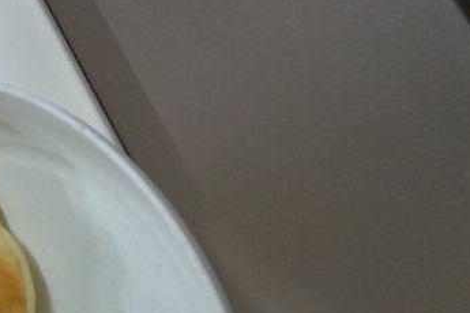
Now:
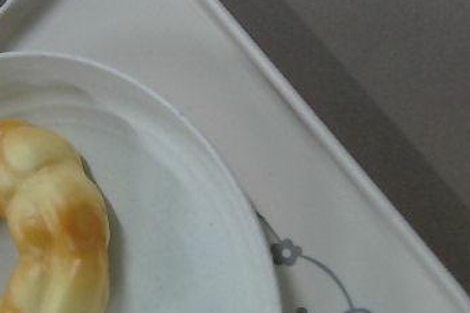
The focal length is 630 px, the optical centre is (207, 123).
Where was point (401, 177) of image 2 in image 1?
[156, 172]
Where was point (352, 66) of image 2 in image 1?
[135, 77]
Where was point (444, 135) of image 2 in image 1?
[190, 144]
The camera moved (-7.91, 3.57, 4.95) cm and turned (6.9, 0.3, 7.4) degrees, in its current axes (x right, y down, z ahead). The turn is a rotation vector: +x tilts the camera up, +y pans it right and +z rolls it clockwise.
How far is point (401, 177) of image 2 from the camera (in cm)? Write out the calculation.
In image 1: (156, 172)
Lens distortion: small
With the camera's turn undone = (156, 172) rotated by (-6.9, -0.3, -7.4) degrees = (164, 256)
Disparity in x = 164 − 401 = -237 px
Pixels from centre = 164 − 207 = -43 px
Depth = (focal length × move right − pixels from centre × move ahead) ÷ disparity = (630 × (-7.91) − (-43) × 4.95) ÷ (-237) = (-4983.3 − (-212.85)) ÷ (-237) = -4770.45 ÷ (-237) = 20.1 cm
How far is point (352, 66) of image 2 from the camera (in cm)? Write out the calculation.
In image 1: (135, 77)
Lens distortion: small
With the camera's turn undone = (135, 77) rotated by (-6.9, -0.3, -7.4) degrees = (131, 163)
Disparity in x = 131 − 352 = -221 px
Pixels from centre = 131 − 207 = -76 px
Depth = (focal length × move right − pixels from centre × move ahead) ÷ disparity = (630 × (-7.91) − (-76) × 4.95) ÷ (-221) = (-4983.3 − (-376.2)) ÷ (-221) = -4607.1 ÷ (-221) = 20.8 cm
